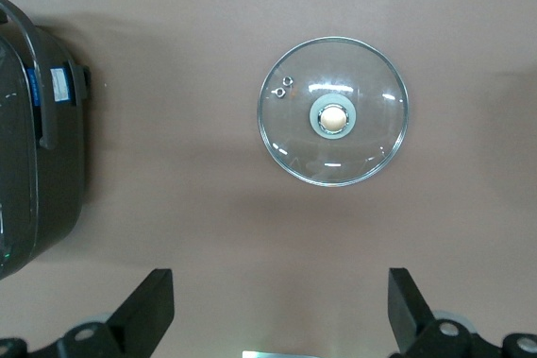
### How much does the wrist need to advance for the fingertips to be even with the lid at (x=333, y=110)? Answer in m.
0.396 m.

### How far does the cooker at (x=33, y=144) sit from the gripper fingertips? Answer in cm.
43.6 cm.

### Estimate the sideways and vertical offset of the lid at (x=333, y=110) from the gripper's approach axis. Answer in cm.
5.3 cm right and 6.9 cm up.

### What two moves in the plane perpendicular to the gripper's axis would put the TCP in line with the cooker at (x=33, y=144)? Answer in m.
0.326 m left and 0.030 m up.

